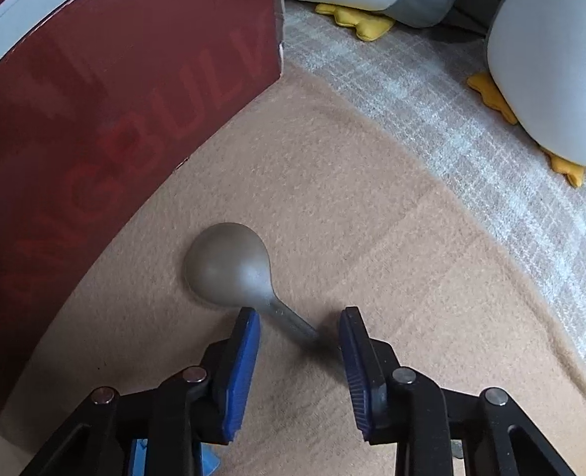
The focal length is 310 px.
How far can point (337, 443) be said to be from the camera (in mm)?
113

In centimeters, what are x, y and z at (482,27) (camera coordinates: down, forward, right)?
(-18.3, 18.5, 16.3)

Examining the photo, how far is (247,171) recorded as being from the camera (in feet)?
0.488

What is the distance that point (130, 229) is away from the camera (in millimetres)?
141

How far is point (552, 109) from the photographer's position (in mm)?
116

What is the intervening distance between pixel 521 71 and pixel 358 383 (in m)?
0.179

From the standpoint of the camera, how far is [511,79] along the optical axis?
0.132 meters

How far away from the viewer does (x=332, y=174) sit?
148 millimetres

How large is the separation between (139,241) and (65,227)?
0.040m

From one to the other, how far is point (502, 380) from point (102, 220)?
207mm

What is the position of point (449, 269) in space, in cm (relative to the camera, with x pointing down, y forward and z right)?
(1.5, 13.3, 7.4)

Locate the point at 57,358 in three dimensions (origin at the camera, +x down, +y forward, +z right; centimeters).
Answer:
(6.5, 12.2, -12.7)

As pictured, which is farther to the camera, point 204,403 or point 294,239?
point 294,239

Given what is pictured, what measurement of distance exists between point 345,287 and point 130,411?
0.097m

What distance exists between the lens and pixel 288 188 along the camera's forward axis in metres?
0.146

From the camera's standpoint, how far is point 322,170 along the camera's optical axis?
148 mm

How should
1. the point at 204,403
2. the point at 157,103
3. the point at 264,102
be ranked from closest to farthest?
the point at 204,403 → the point at 157,103 → the point at 264,102

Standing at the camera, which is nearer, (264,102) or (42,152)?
(42,152)

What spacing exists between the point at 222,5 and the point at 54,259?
0.128m

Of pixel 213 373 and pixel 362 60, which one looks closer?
pixel 213 373

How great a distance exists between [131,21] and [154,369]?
13.9 centimetres

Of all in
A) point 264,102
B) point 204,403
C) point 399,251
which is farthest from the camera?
point 264,102

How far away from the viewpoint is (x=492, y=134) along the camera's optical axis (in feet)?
0.512
